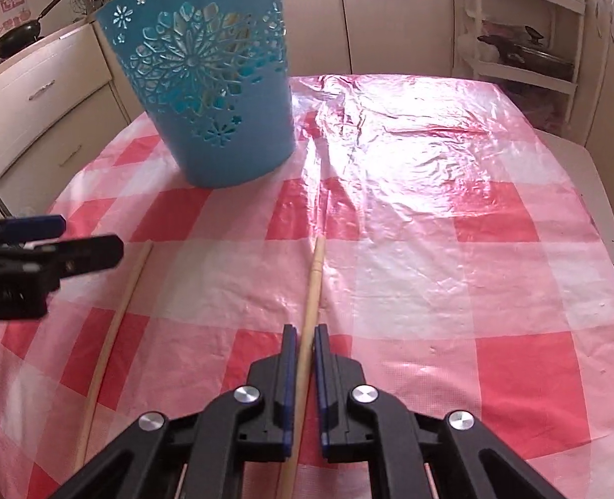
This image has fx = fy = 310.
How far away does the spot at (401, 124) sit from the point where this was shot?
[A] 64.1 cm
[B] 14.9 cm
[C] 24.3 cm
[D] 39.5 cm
C
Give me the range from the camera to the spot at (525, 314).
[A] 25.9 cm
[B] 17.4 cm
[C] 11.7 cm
C
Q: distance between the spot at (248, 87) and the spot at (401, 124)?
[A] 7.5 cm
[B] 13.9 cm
B
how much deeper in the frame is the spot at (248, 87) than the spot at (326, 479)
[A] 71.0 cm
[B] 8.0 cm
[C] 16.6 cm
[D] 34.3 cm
B
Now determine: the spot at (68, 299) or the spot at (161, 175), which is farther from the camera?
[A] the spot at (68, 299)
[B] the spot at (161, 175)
B
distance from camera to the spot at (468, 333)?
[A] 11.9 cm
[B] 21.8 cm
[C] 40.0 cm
A
